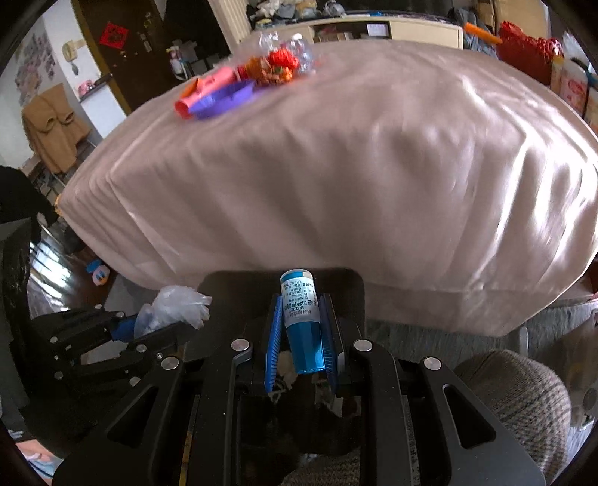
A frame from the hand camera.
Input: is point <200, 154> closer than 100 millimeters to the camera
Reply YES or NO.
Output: NO.
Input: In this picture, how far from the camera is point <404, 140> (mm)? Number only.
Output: 115
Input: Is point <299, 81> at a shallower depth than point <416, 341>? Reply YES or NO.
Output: YES.
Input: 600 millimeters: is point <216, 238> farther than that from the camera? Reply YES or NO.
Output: NO.
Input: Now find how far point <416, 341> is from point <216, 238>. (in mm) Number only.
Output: 393
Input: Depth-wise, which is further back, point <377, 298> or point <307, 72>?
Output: point <377, 298>
